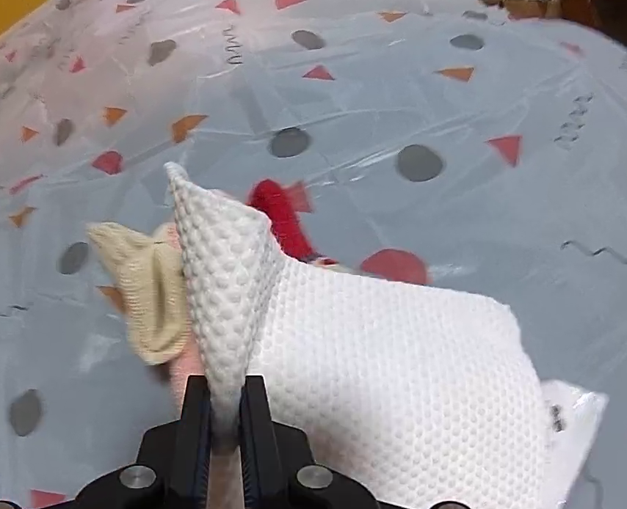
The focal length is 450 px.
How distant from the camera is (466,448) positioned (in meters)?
0.135

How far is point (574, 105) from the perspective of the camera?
0.938ft

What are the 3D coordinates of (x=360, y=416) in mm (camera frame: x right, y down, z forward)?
(16, 50, 135)

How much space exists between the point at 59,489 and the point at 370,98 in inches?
12.97

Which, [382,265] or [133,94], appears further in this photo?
[133,94]

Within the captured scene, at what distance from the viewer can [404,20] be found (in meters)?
0.405

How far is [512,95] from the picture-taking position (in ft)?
0.999

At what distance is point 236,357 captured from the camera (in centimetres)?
12.0

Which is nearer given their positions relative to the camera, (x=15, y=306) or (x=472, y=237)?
(x=472, y=237)

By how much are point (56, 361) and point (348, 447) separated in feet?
0.641

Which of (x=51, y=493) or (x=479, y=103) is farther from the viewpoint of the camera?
(x=479, y=103)

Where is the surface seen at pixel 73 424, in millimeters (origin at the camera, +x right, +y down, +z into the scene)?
(-128, 94, 208)

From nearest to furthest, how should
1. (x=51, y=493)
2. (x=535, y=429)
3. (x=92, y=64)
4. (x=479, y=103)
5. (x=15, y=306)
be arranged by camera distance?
(x=535, y=429) → (x=51, y=493) → (x=15, y=306) → (x=479, y=103) → (x=92, y=64)

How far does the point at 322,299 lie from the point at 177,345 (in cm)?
6.9

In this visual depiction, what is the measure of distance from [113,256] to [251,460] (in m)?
0.166

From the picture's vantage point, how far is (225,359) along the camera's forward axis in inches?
4.66

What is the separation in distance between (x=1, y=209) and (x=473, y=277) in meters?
0.391

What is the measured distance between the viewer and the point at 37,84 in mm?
478

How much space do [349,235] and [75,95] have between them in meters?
0.345

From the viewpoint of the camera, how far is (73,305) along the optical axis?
259mm

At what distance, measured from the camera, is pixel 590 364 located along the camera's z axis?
18.2 centimetres

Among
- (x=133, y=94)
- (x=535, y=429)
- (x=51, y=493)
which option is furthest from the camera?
(x=133, y=94)

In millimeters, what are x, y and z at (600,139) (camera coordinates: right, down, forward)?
(205, -79, 262)
